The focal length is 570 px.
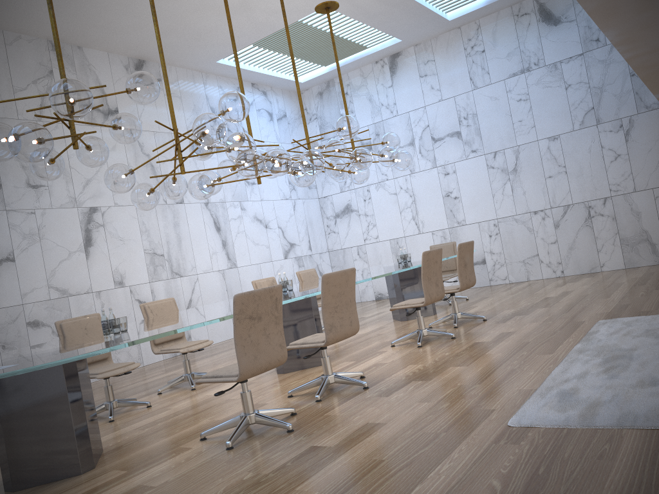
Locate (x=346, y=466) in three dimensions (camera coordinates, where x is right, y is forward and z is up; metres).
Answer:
(0.09, 3.06, -1.17)

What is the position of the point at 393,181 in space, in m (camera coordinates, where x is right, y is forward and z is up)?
(1.35, 12.04, 1.38)

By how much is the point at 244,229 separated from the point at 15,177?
14.0ft

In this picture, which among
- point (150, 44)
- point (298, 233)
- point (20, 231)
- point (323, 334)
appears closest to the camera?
point (323, 334)

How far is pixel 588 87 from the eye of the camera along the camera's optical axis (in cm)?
976

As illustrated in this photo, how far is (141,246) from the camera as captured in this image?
29.7 feet

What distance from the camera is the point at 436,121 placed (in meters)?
11.4

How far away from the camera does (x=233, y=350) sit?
28.2ft

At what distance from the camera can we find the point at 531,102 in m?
10.3

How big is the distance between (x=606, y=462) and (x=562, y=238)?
8321 millimetres

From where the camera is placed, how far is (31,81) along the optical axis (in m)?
8.02

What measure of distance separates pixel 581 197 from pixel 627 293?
3360 millimetres

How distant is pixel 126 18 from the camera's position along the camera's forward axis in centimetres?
815

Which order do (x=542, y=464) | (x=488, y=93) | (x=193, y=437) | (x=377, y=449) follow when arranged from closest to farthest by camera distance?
(x=542, y=464), (x=377, y=449), (x=193, y=437), (x=488, y=93)

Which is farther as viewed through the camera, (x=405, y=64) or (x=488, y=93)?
(x=405, y=64)

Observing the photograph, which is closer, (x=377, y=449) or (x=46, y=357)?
(x=377, y=449)

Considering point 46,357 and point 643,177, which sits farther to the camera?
point 643,177

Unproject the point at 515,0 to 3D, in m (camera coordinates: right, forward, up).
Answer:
(3.31, 10.14, 4.38)

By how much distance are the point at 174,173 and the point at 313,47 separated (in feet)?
20.9

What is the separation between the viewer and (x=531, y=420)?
318 centimetres

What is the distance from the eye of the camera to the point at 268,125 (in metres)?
12.1

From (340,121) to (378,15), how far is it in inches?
157

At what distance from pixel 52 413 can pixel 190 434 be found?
0.99m
